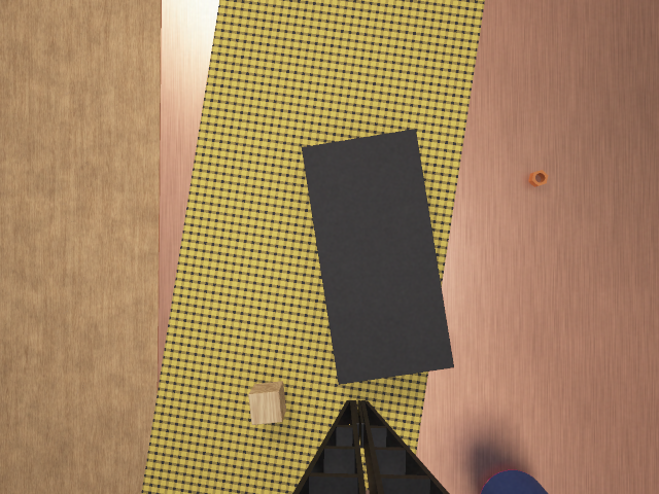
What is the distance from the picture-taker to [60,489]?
3.999 ft

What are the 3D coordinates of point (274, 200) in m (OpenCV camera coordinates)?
(-0.063, -0.054, 0.429)

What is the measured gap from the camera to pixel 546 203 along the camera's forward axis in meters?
0.42

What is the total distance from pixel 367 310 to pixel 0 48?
160.0cm

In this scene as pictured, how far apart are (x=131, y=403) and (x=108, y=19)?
1.27m

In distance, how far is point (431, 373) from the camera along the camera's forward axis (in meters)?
0.42

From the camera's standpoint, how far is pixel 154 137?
1227 mm

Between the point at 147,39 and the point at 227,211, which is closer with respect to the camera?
the point at 227,211

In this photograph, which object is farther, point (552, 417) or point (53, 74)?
point (53, 74)

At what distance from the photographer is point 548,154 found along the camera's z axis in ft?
1.39

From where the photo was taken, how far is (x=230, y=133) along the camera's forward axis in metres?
0.43

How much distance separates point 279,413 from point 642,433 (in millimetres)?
404

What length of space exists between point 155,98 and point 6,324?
2.940 ft

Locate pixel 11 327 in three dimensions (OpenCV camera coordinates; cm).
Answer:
(-104.9, 26.7, 122.9)

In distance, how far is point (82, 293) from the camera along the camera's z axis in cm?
122.5

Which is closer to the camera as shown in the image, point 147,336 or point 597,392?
point 597,392

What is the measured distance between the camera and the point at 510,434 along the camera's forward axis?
420 mm

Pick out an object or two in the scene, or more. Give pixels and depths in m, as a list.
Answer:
- nut [541, 175]: 0.419 m
- cube [267, 402]: 0.394 m
- box [377, 257]: 0.381 m
